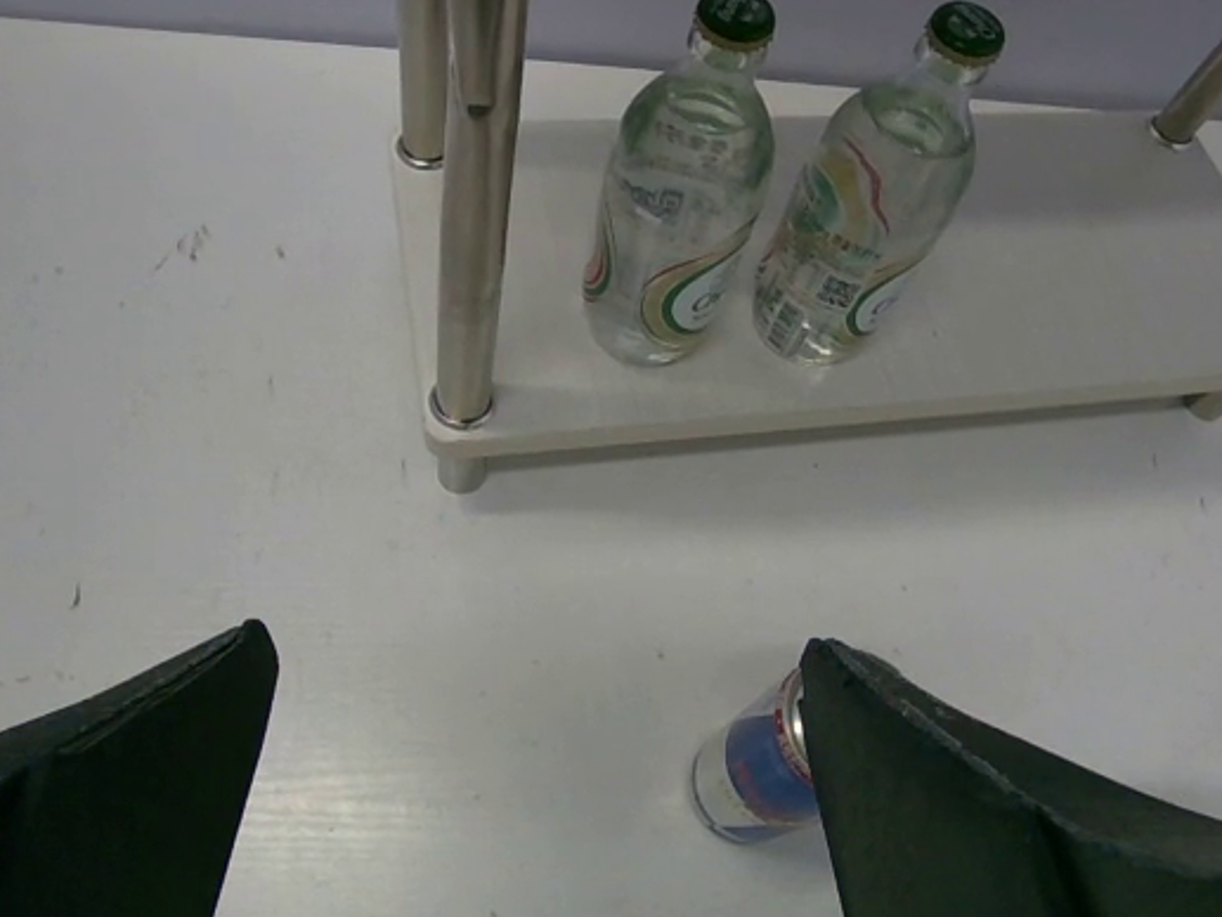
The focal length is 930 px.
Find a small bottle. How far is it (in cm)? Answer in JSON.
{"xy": [693, 154], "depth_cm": 34.3}
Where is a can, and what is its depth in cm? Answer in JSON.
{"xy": [750, 774], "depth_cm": 35.0}
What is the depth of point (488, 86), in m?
0.26
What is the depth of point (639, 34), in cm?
61.0
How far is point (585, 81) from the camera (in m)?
0.61
